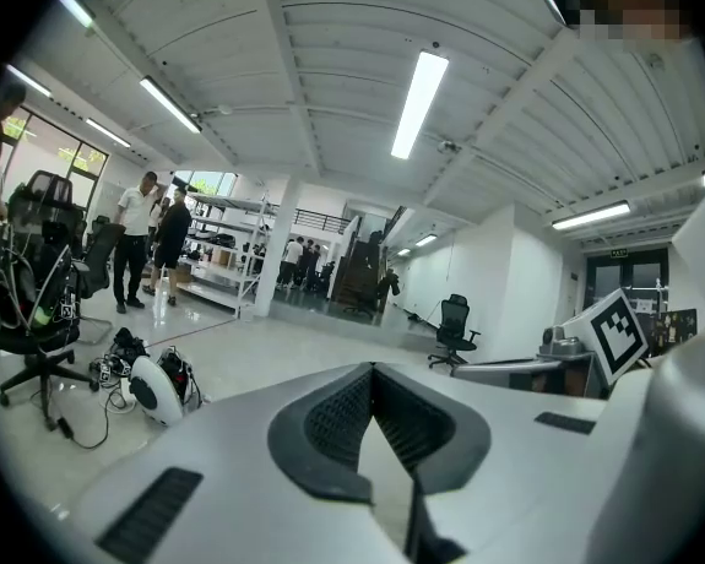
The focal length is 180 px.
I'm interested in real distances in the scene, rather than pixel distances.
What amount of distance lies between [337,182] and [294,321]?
2590 mm

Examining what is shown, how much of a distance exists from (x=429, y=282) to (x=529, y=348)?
116.78 inches

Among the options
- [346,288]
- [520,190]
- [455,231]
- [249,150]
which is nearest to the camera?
[520,190]

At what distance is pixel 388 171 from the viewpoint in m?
2.648

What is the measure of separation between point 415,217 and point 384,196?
96.0 centimetres

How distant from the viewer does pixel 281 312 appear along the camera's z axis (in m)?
3.165

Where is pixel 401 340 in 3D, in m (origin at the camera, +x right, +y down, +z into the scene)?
(0.847, 1.027, 3.083)

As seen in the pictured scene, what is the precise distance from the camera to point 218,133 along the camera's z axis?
2.252m

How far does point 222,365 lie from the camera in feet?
4.520

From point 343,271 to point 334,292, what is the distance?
614 mm

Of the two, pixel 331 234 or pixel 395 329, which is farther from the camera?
pixel 331 234

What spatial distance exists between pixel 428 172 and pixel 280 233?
101.76 inches

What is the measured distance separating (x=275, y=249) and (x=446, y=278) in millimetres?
3640

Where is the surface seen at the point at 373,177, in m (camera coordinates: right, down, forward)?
(0.344, -1.832, 2.933)

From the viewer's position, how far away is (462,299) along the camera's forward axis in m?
2.652

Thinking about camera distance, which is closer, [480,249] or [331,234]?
[480,249]

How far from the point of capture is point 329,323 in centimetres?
313.9

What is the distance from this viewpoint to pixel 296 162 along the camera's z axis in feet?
9.846

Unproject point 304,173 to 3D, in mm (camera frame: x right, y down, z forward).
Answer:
(-896, -1968, 3037)

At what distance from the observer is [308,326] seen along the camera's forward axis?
3.142 m

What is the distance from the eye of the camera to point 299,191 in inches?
123.17

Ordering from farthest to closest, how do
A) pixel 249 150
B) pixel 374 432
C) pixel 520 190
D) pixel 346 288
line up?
1. pixel 346 288
2. pixel 249 150
3. pixel 520 190
4. pixel 374 432

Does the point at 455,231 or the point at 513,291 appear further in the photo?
the point at 455,231
